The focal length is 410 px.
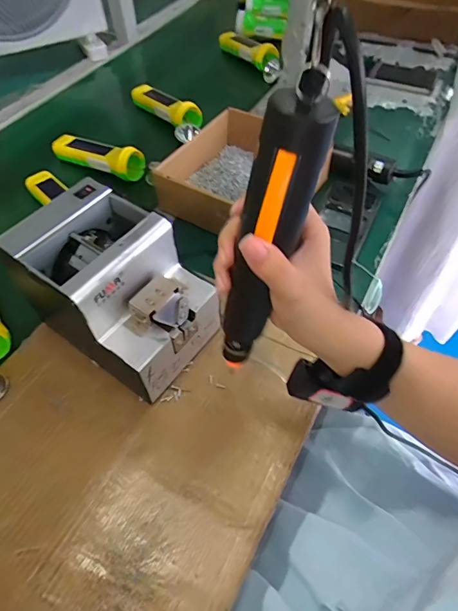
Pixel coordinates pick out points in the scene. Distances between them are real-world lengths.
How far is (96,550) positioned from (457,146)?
0.858m

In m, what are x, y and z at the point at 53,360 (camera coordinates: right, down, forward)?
(-0.203, 0.064, 0.474)

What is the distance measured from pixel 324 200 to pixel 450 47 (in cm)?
55.7

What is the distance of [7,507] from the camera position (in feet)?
1.276

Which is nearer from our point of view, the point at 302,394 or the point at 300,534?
the point at 302,394

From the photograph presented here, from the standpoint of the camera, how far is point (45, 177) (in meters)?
0.646

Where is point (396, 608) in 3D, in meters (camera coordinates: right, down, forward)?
(0.126, 0.227, 0.308)

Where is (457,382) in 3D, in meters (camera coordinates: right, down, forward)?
(0.191, 0.064, 0.342)

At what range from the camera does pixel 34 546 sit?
14.46 inches

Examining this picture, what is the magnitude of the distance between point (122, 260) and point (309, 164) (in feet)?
0.688

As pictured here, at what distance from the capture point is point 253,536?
1.216 feet

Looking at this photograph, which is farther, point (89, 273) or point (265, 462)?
point (265, 462)

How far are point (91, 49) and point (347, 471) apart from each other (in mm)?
969

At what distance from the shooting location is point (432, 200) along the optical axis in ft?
2.806

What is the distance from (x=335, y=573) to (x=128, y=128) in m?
1.106

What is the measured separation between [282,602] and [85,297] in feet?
1.106

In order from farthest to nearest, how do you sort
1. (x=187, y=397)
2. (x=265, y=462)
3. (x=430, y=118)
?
(x=430, y=118)
(x=187, y=397)
(x=265, y=462)

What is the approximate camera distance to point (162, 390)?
43.7 cm

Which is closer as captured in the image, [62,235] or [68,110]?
[62,235]

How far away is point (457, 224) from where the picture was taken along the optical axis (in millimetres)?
866

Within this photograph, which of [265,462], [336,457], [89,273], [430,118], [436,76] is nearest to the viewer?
[89,273]

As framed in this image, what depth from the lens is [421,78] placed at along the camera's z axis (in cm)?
82.8

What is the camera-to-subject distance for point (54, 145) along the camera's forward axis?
0.692m
